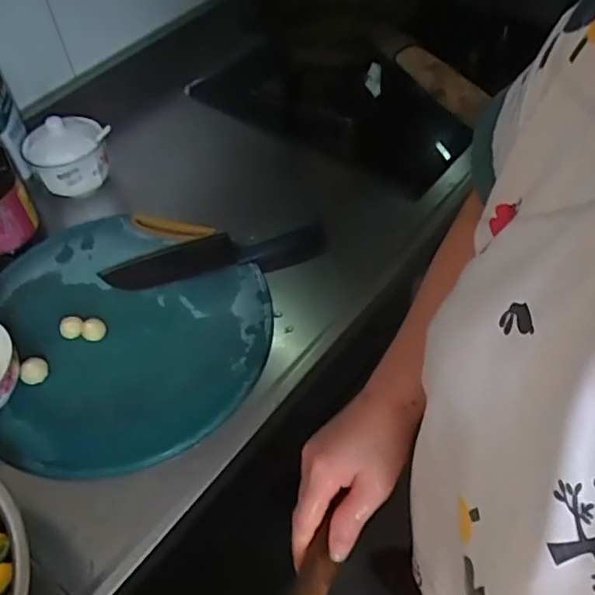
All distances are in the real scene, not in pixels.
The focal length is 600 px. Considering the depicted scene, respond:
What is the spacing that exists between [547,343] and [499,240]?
0.237 feet

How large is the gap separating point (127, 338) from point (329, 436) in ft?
0.992

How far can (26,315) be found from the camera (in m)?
0.664

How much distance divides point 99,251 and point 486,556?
590 millimetres

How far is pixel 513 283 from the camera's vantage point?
30.5 cm

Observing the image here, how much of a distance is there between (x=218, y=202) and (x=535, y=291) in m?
0.677

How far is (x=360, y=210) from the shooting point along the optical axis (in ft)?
2.881

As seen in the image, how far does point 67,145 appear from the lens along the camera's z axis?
0.755 m

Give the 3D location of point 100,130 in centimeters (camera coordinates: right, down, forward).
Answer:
(-24.9, -21.1, 75.9)

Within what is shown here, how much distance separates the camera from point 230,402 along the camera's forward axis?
2.032ft

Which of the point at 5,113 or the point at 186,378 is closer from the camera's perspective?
the point at 186,378

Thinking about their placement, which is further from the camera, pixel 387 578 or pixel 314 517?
pixel 387 578

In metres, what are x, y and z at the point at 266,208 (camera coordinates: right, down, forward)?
(-0.050, -0.141, 0.948)

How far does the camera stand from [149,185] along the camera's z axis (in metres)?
0.862

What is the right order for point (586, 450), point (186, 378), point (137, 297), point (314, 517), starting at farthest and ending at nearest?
point (137, 297) > point (186, 378) > point (314, 517) > point (586, 450)

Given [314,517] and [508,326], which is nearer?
[508,326]

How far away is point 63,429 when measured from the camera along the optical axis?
23.86 inches

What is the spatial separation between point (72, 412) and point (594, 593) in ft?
1.676

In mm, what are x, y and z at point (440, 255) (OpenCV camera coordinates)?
(120, -35, 503)

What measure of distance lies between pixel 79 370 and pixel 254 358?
7.40 inches

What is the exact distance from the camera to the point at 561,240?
0.278 meters

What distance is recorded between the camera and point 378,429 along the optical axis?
1.453 ft

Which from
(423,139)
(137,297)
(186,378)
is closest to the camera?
(186,378)
